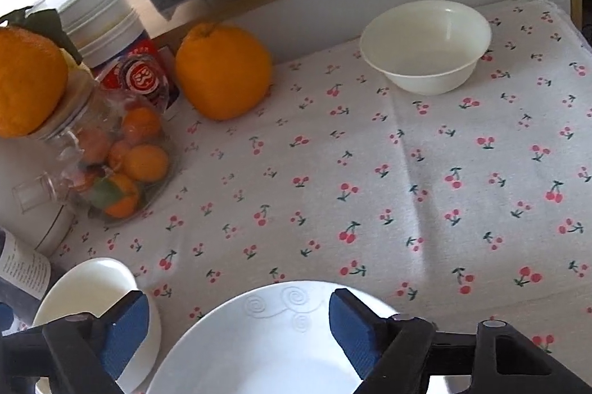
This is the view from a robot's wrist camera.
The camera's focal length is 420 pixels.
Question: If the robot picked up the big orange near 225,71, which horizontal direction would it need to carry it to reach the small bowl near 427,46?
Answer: right

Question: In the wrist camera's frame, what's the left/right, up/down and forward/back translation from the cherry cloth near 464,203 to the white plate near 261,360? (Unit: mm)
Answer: left 138 mm, down 97 mm, back 10 mm

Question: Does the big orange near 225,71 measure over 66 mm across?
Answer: yes

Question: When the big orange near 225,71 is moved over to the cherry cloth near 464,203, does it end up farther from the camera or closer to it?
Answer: closer

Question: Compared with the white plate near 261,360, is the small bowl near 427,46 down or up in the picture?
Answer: up

